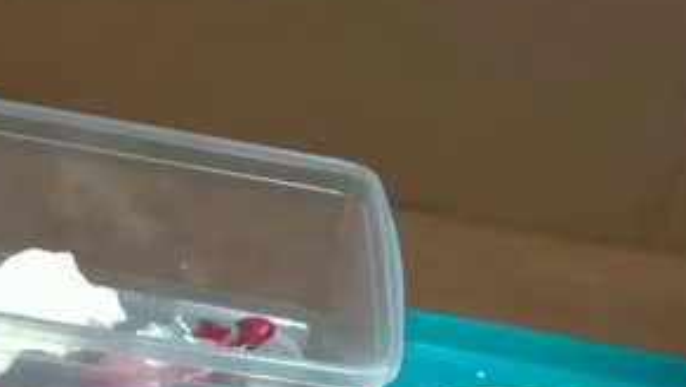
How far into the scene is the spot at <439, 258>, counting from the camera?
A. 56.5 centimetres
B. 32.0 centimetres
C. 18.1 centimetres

A. 56.5 centimetres

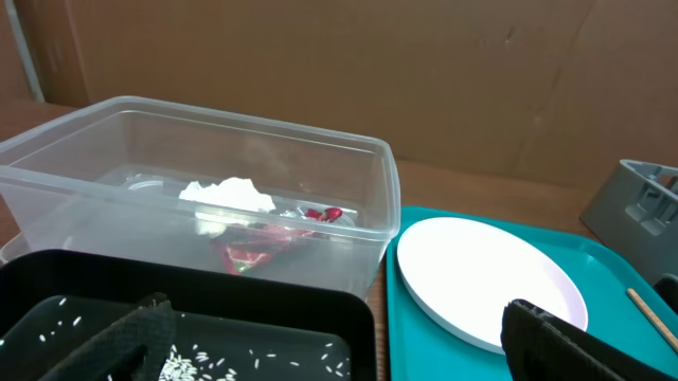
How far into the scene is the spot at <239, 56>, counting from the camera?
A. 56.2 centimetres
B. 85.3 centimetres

A. 56.2 centimetres

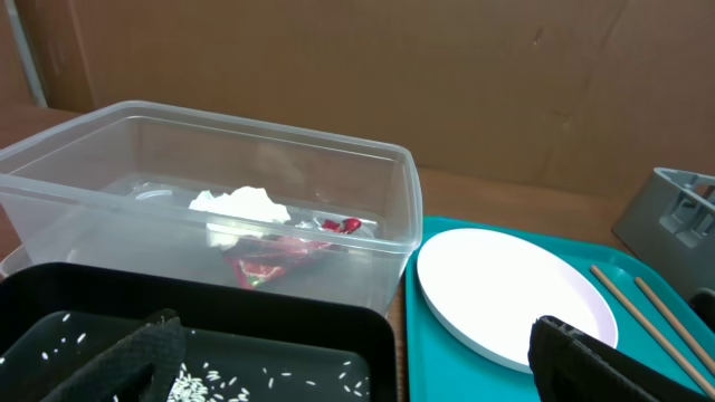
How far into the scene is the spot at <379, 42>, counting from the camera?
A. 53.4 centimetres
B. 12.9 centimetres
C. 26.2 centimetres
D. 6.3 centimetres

A. 53.4 centimetres

